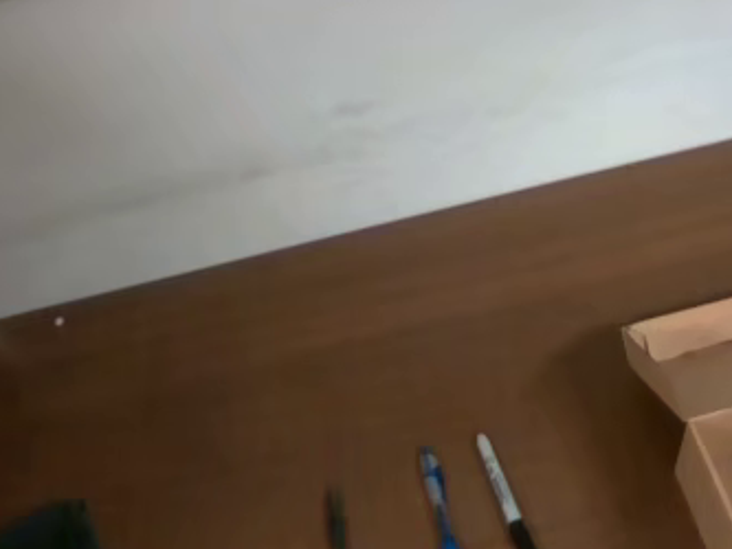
Question: Camera distance of the spot at (9, 99)? Report lengths in cm. Reply in plain English.
Answer: Looks like 68.4 centimetres.

Question: how far away is the spot at (618, 339) from the camera in this shot
Report lengths in cm. Reply in plain English.
Answer: 67.2 centimetres or so.

Question: what's the real distance the spot at (344, 135) to the spot at (489, 374)
Report lengths in cm. Reply in plain English.
Answer: 28.4 centimetres or so.

Question: Would you say the spot at (504, 534) or the spot at (697, 139) is farther from the camera? Reply in plain English.
Answer: The spot at (697, 139) is the farther one.

Question: Could you work out the distance between the spot at (697, 139) and the spot at (618, 339)? Report lengths in cm. Reply in plain English.
Answer: Just about 27.9 centimetres.

Question: How much distance separates the camera from the spot at (344, 135)? Report lengths in cm. Reply in plain English.
Answer: The camera is 74.2 centimetres from the spot at (344, 135).

Question: Find the depth of the spot at (673, 297). Report lengths in cm. Reply in plain English.
Answer: 68.2 centimetres or so.

